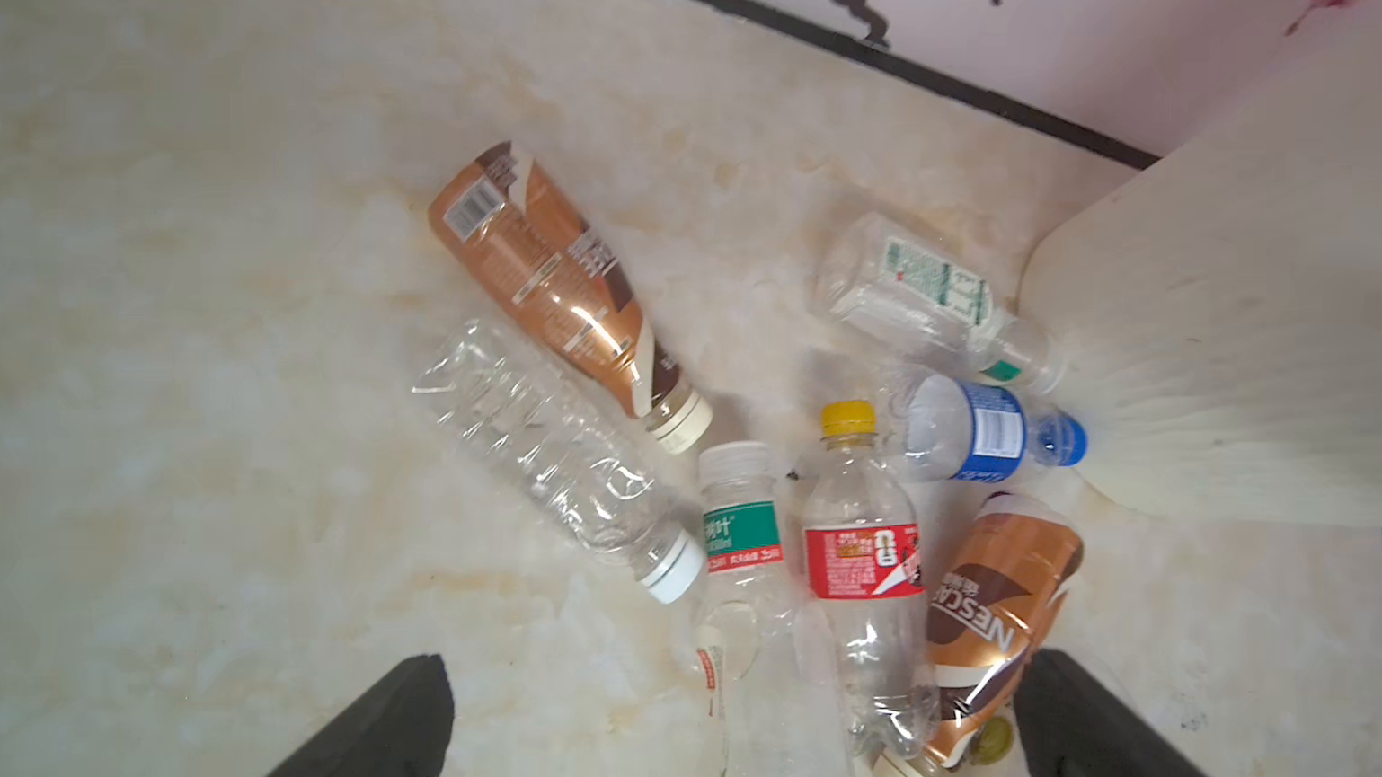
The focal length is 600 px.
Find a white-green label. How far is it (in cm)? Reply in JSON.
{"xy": [914, 267], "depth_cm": 34.6}
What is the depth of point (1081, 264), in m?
0.397
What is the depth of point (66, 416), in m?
0.251
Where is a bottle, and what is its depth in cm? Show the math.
Location: (500, 393)
Endpoints: (533, 500), (606, 421)
Size in pixels = √((606 − 533)² + (500 − 421)²) = 108 px
Physical size ≈ 5.2 cm
Distance from the camera = focal length × physical size / size in pixels = 600 × 5.2 / 108 = 28.9 cm
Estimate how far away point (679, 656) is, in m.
0.312
